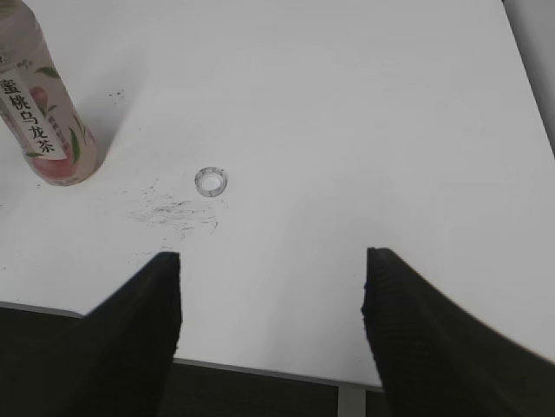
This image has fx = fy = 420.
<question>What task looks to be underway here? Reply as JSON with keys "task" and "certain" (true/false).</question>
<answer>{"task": "probably picking up or moving an item on the table", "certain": false}</answer>
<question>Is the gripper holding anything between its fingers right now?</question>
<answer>No, the fingers are apart with nothing between them.</answer>
<question>Say whether the bottle at x=44, y=114 sits closer to the lens than the spot at x=212, y=180 does. Answer yes or no.</question>
<answer>Yes.</answer>
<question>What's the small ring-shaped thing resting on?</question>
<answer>It's resting on the white tabletop.</answer>
